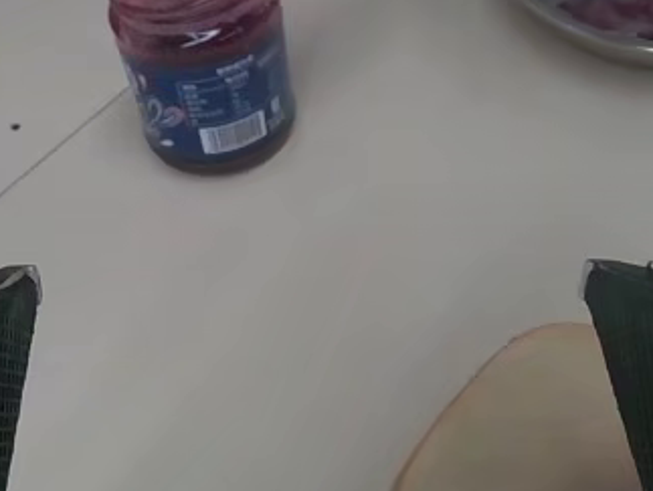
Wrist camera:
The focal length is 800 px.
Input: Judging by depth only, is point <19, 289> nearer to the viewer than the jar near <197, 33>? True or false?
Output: true
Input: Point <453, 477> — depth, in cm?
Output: 20.8 centimetres
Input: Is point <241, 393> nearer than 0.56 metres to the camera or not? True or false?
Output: true
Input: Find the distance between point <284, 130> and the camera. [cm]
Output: 29.3 centimetres
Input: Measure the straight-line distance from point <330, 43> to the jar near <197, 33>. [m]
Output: 0.101 metres
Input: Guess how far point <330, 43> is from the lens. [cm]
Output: 33.2 centimetres
